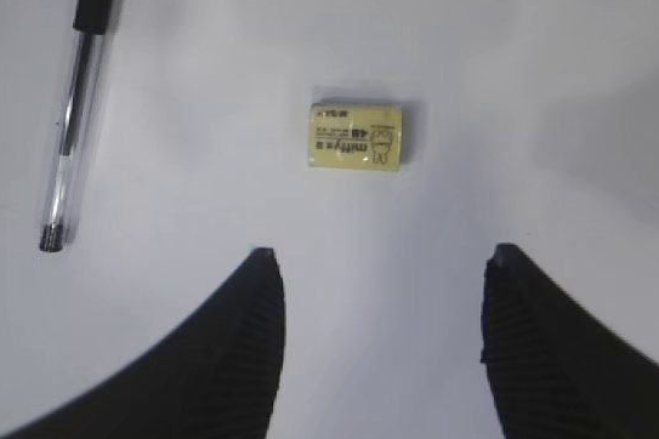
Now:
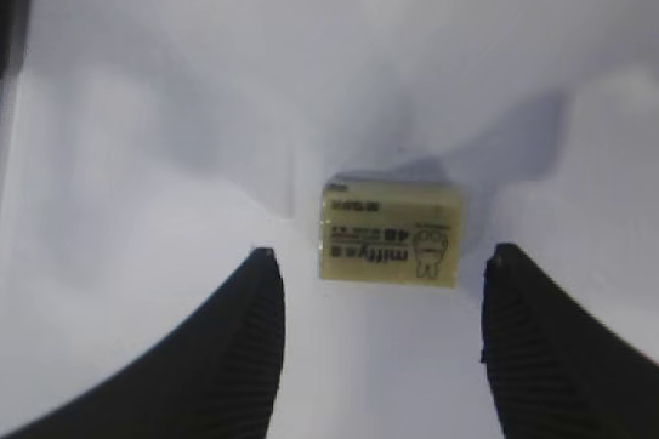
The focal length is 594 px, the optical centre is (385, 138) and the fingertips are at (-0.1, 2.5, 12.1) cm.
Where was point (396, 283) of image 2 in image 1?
[360, 168]
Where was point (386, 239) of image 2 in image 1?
[352, 136]
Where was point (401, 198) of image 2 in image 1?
[362, 108]
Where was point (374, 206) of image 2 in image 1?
[344, 113]
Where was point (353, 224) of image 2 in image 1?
[330, 126]
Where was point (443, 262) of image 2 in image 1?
[390, 152]
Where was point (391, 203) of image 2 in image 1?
[355, 112]
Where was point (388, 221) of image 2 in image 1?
[353, 124]
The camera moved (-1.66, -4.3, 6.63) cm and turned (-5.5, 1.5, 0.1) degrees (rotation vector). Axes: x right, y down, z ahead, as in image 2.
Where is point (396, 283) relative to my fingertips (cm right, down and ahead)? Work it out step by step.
Same point in image 1: (360, 168)
Lens distortion: small
Without the rotation = (360, 168) rotated by (5.5, -1.5, -0.1) degrees = (344, 111)
Shift in y = 111 - 283 = -172 px
Pixels from centre = 111 - 138 = -27 px
Depth = (focal length · move down - pixels from centre · move ahead) / shift = (594 · (-4.3) - (-27) · 6.63) / (-172) = (-2554.2 - (-179.01)) / (-172) = -2375.19 / (-172) = 13.8 cm
Right of the camera = (x - centre x) · depth / focal length = (396 - 385) · 13.8 / 594 = 0.3 cm
Down from the camera = (y - centre y) · depth / focal length = (283 - 138) · 13.8 / 594 = 3.4 cm
Offset = (right, down, depth) - fingertips = (0.3, 3.4, 13.8) - (-0.1, 2.5, 12.1) = (0.4, 0.9, 1.7) cm
Between the fingers? maybe
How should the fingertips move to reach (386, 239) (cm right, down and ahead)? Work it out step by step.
Same point in image 1: (352, 136)
Lens distortion: small
Without the rotation = (352, 136) rotated by (5.5, -1.5, -0.1) degrees = (336, 79)
Shift in y = 79 - 239 = -160 px
Pixels from centre = 79 - 138 = -59 px
Depth = (focal length · move down - pixels from centre · move ahead) / shift = (594 · (-4.3) - (-59) · 6.63) / (-160) = (-2554.2 - (-391.17)) / (-160) = -2163.03 / (-160) = 13.5 cm
Right of the camera = (x - centre x) · depth / focal length = (386 - 385) · 13.5 / 594 = 0.0 cm
Down from the camera = (y - centre y) · depth / focal length = (239 - 138) · 13.5 / 594 = 2.3 cm
Offset = (right, down, depth) - fingertips = (0.0, 2.3, 13.5) - (-0.1, 2.5, 12.1) = (0.1, -0.2, 1.4) cm
Between the fingers? maybe
